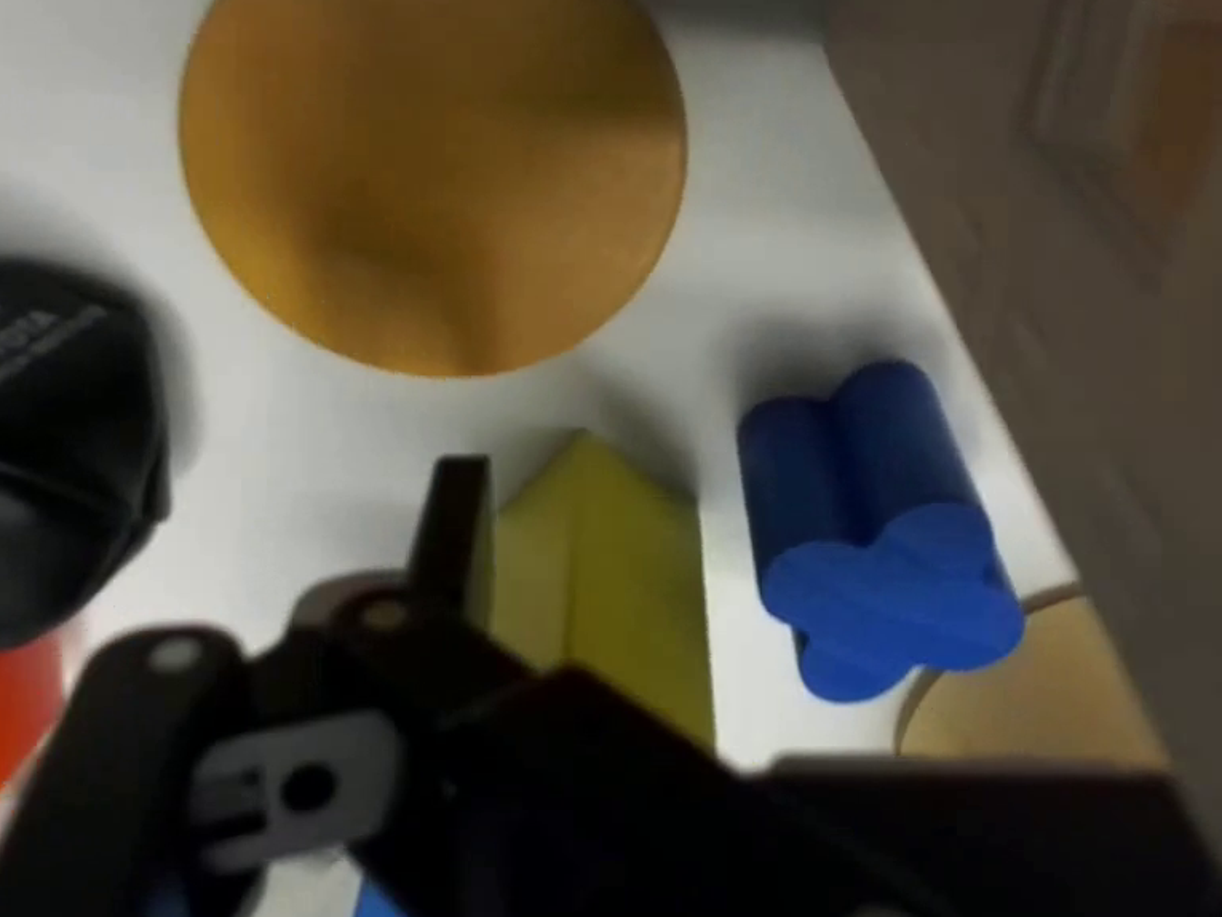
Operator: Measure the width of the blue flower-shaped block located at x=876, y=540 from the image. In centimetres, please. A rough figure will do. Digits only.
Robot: 3
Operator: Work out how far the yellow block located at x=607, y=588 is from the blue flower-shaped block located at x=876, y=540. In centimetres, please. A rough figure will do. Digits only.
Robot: 4
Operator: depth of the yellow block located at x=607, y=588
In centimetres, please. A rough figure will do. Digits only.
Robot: 18
